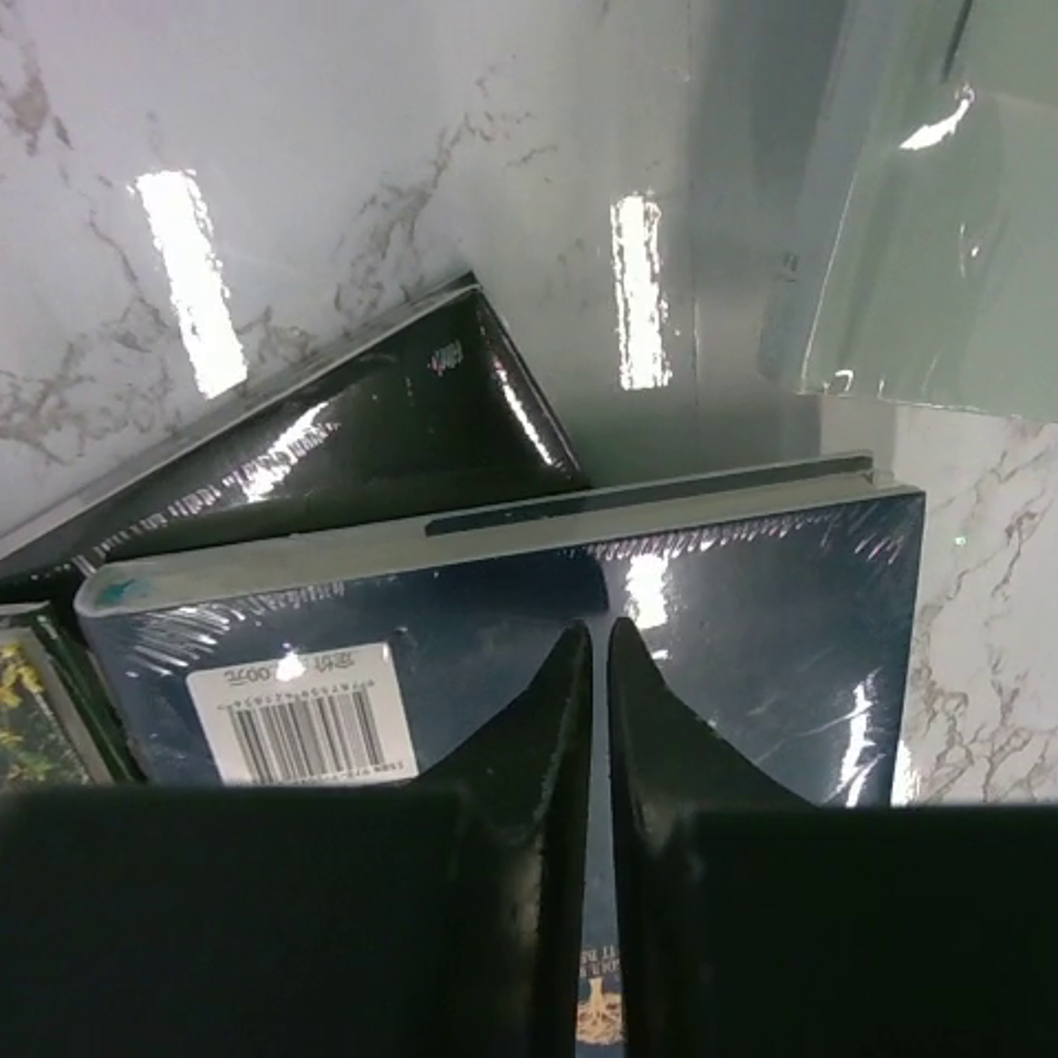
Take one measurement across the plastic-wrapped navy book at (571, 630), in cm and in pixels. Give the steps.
Real span ≈ 15.3 cm
Opposite edges: (84, 630), (909, 630)
Span in the image = 909 - 84 = 825 px
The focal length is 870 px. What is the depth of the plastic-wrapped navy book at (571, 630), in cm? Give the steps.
Distance = focal length · real span / span in the image = 870 · 15.3 / 825 = 16.1 cm
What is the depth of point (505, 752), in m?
0.092
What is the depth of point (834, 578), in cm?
16.6
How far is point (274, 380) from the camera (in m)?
0.166
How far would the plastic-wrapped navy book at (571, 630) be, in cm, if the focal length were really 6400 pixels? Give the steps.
Distance = focal length · real span / span in the image = 6400 · 15.3 / 825 = 118.7 cm
